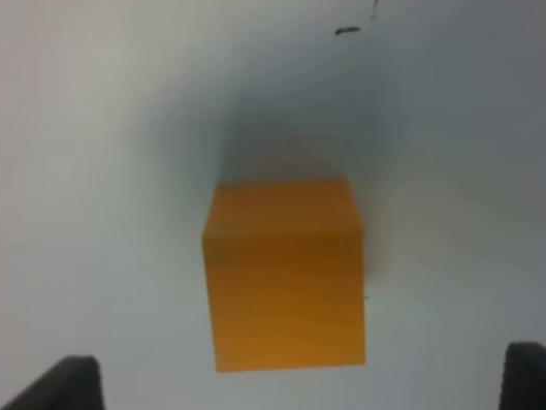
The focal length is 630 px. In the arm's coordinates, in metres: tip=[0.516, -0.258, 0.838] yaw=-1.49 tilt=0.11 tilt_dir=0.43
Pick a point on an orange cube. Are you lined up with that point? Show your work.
Orange cube: pixel (281, 243)
Going straight down, the gripper lands at: (286, 292)
Gap right in the picture ≈ -0.002 m
Gap up in the picture ≈ 0.013 m
Picture right, in the arm's axes = (cos(yaw), sin(yaw)) = (cos(-1.49), sin(-1.49)) = (0.081, -0.997)
Picture up, in the arm's axes = (-sin(yaw), cos(yaw)) = (0.997, 0.081)
Move = gap right × picture right + gap up × picture up = -0.002 × (0.081, -0.997) + 0.013 × (0.997, 0.081) = (0.013, 0.003) m
New position = tip + move = (0.516, -0.258) + (0.013, 0.003) = (0.529, -0.255) m
Distance to move = √(0.013² + 0.003²) = 0.013 m
Lined up (within 0.02 m)? 0.013 < 0.02, so yes
